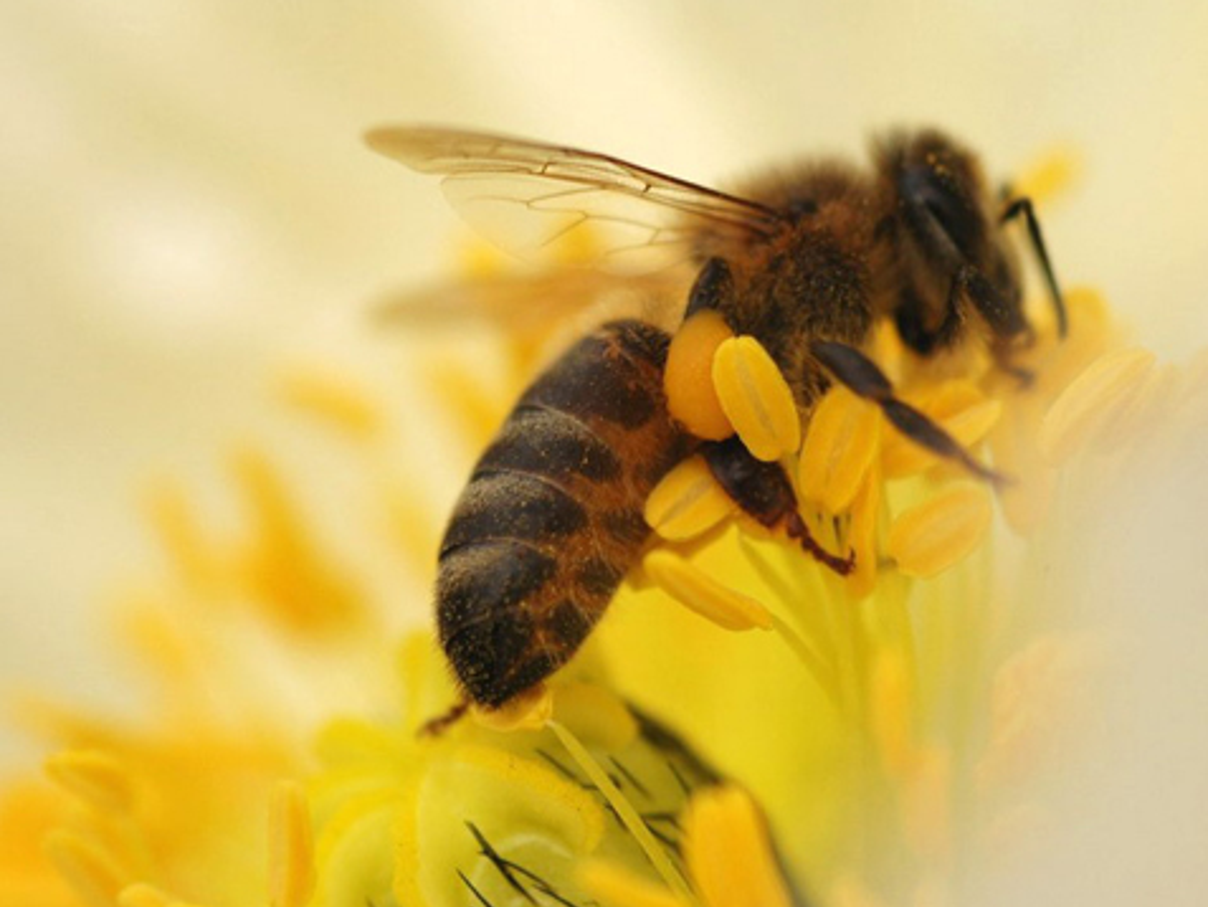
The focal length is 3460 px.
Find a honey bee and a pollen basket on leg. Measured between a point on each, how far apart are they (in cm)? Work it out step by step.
Honey bee: at (616, 391), depth: about 6.6 cm
Pollen basket on leg: at (697, 376), depth: about 6.7 cm
Difference in the image plane: about 0.2 cm
Depth difference = 6.7 - 6.6 = 0.1 cm
Total distance = sqrt(difference in the image plane^2 + depth difference^2) = sqrt(0.2^2 + 0.1^2) = 0.2 cm
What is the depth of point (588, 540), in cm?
6.5
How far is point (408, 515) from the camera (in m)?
0.089
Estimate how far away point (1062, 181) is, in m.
0.080
